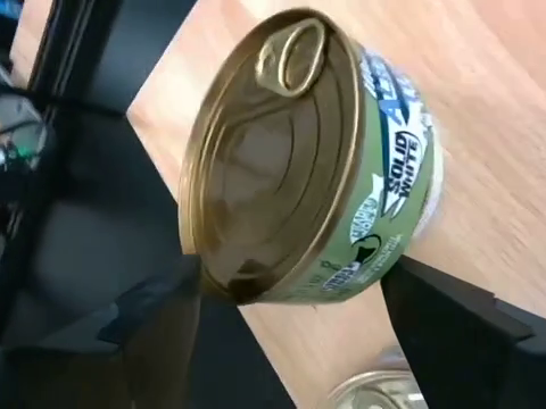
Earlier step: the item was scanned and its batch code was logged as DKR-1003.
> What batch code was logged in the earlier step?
DKR-1003
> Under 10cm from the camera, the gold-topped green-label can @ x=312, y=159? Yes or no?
Yes.
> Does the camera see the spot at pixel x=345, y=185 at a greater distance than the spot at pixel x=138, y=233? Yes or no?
No.
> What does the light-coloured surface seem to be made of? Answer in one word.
Wood
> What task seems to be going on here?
Picking up or handling a can
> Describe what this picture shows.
A gold-topped can with a green label is tilted between dark gripper fingers above a light wood surface, with part of another can near the bottom edge.
